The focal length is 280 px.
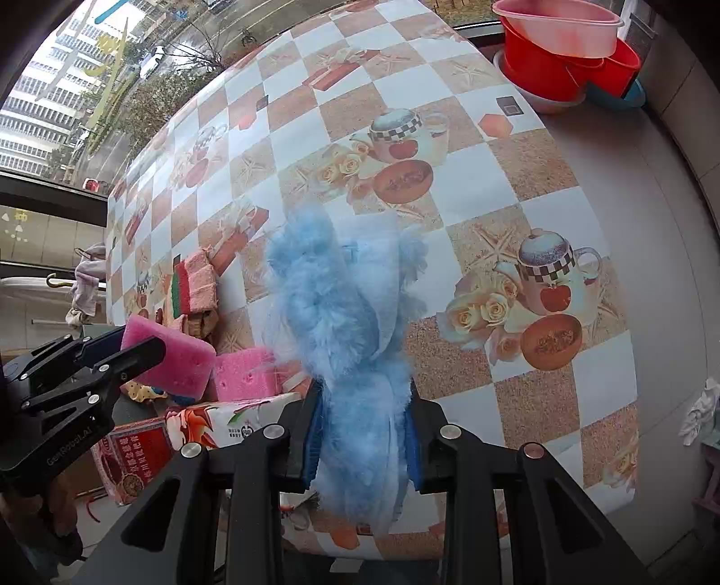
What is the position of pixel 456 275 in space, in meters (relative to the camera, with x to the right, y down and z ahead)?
(0.070, -0.024, 0.198)

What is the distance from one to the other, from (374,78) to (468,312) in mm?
263

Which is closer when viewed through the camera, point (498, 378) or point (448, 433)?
point (448, 433)

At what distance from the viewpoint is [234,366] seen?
0.786 ft

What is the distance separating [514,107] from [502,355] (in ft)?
0.733

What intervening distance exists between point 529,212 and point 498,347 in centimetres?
10.8

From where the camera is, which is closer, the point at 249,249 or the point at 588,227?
the point at 588,227

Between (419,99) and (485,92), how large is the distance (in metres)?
0.066

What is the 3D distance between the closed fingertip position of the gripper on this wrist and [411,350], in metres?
0.087

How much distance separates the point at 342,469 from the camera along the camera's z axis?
0.084 metres

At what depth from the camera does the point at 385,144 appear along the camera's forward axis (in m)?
0.220

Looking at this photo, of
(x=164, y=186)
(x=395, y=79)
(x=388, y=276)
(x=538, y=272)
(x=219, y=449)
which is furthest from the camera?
(x=164, y=186)

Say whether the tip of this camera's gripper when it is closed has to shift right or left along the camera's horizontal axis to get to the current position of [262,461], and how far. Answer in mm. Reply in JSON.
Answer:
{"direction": "left", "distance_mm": 28}

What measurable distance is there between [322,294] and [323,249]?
15 mm

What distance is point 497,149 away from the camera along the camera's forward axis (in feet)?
0.612

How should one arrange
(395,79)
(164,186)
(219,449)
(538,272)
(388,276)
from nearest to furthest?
(219,449) → (388,276) → (538,272) → (395,79) → (164,186)

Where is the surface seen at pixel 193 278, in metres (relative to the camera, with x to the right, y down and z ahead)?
(-0.182, -0.031, 0.258)

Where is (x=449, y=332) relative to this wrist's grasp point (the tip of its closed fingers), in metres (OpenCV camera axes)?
(0.063, -0.018, 0.070)

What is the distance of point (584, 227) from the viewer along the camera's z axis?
161 mm

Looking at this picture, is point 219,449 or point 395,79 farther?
point 395,79

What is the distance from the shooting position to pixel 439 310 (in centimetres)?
20.2

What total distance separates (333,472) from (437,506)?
16.9cm

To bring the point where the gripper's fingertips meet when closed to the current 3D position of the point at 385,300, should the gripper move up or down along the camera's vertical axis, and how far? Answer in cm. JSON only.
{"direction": "up", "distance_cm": 3.9}

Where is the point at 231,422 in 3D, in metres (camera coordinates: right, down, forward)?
(-0.103, 0.090, 0.187)

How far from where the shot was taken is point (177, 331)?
0.532 feet

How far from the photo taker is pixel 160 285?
32.4cm

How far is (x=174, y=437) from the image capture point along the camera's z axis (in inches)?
8.39
